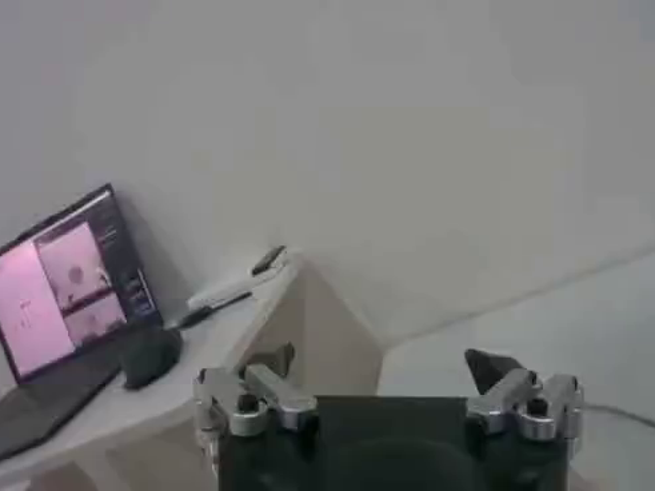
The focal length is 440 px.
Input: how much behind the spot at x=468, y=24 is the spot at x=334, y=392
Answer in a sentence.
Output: The front-to-back separation from the spot at x=468, y=24 back to the spot at x=334, y=392 is 245 millimeters.
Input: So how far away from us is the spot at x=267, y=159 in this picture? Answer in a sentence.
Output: The spot at x=267, y=159 appears at a camera distance of 671 millimeters.
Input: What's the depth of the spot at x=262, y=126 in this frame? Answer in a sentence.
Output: The picture puts the spot at x=262, y=126 at a depth of 655 millimeters.
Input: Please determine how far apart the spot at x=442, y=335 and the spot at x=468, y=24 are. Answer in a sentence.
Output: Taking depth into account, the spot at x=442, y=335 and the spot at x=468, y=24 are 435 millimeters apart.
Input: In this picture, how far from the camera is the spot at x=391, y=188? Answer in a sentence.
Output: The scene depth at the spot at x=391, y=188 is 640 millimeters.
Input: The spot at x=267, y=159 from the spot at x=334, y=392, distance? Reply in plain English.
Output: Straight-line distance, the spot at x=267, y=159 to the spot at x=334, y=392: 423 millimeters.
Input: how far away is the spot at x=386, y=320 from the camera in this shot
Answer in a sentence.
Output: The camera sees the spot at x=386, y=320 at a depth of 716 millimeters.
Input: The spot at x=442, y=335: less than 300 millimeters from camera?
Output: no
